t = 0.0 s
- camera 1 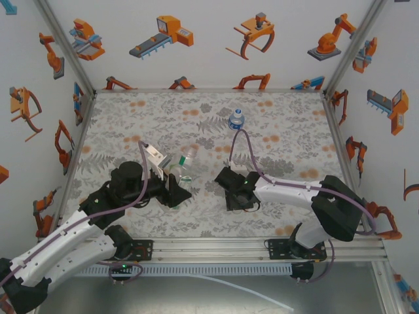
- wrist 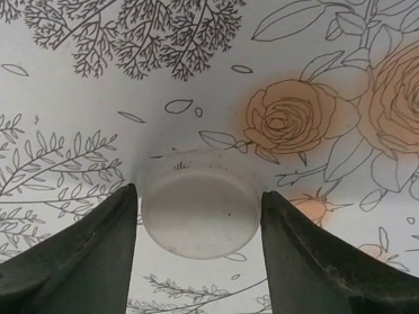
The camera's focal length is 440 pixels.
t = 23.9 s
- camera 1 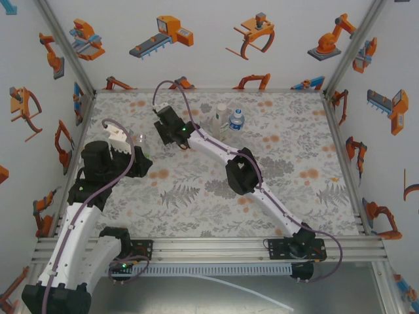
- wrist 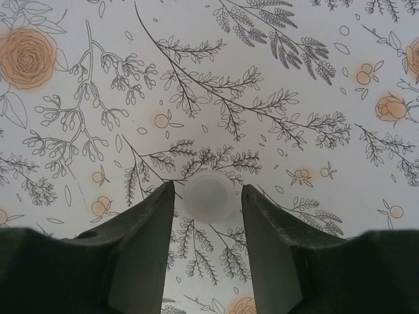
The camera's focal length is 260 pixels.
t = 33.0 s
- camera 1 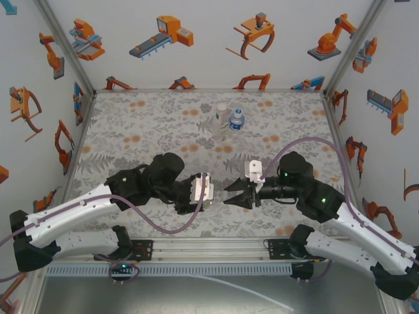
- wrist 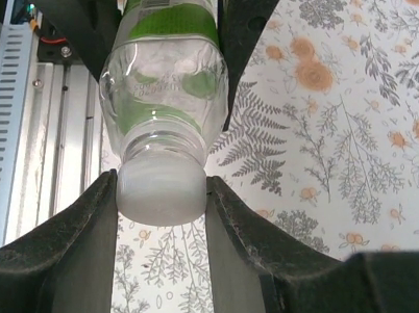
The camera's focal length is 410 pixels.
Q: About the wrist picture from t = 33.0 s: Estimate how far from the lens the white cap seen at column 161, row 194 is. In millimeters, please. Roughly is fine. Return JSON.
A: {"result_mm": 135}
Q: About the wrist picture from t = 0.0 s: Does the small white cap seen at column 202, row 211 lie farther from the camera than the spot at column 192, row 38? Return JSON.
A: {"result": true}
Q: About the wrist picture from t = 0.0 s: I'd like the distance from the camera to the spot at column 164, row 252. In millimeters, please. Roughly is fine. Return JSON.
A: {"result_mm": 170}
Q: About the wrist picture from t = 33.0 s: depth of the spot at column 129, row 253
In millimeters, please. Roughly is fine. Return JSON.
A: {"result_mm": 398}
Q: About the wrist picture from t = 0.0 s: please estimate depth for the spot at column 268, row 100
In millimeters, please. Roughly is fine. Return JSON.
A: {"result_mm": 132}
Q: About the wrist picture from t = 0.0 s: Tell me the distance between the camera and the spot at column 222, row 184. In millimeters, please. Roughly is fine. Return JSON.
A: {"result_mm": 141}
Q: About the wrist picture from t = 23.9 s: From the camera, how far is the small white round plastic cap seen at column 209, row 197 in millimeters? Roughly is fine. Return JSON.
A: {"result_mm": 164}
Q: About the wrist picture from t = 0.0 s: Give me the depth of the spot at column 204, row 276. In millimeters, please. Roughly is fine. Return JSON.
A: {"result_mm": 177}
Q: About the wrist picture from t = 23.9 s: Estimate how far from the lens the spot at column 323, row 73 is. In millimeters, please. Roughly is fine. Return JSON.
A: {"result_mm": 163}
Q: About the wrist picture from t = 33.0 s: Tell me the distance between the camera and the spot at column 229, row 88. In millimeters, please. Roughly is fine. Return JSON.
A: {"result_mm": 203}
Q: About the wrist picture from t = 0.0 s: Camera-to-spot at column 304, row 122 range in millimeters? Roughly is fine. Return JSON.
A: {"result_mm": 136}
